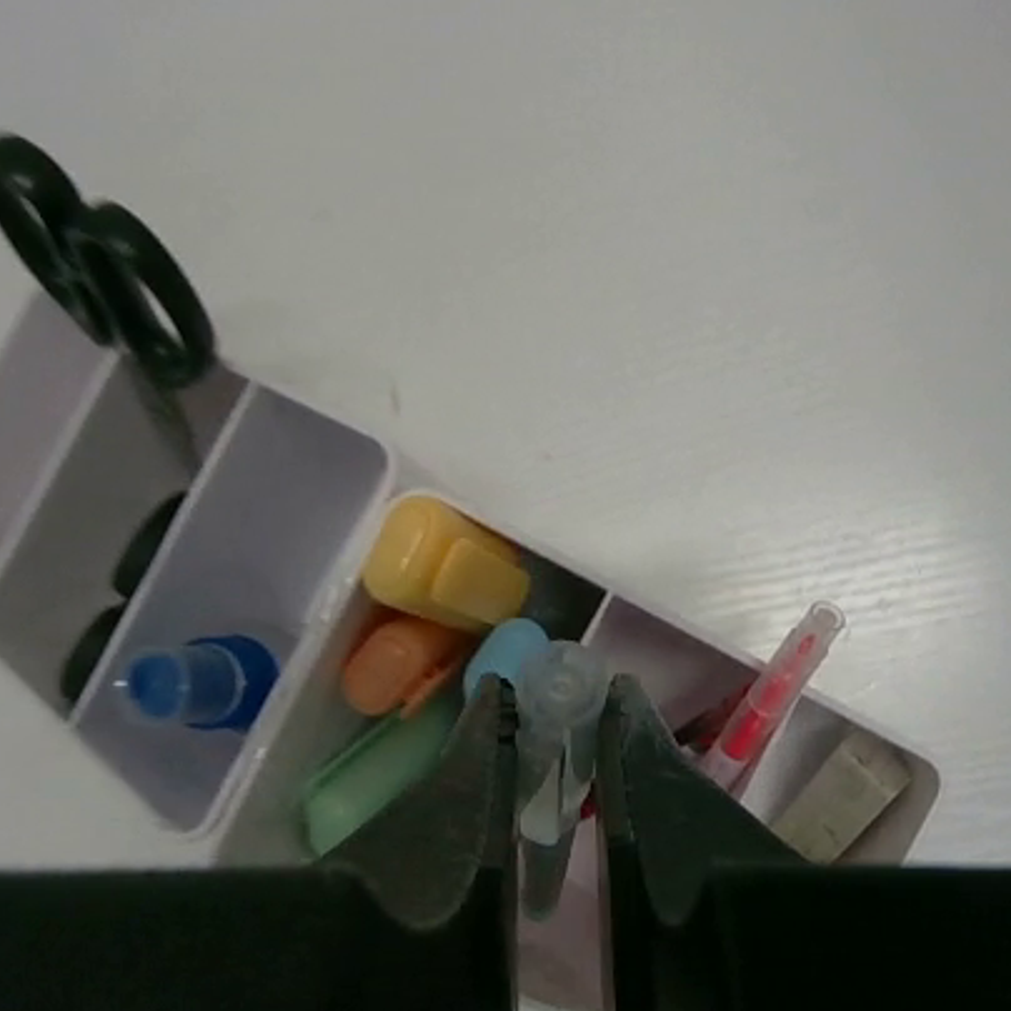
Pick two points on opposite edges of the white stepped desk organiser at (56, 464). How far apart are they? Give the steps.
Physical size ~ 9.2 cm
Edges: (85, 741), (263, 386)
Size in the image = sqrt((263 - 85)**2 + (741 - 386)**2) = 397 px
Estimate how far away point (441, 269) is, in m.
0.346
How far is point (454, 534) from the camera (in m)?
0.197
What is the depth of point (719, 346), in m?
0.335
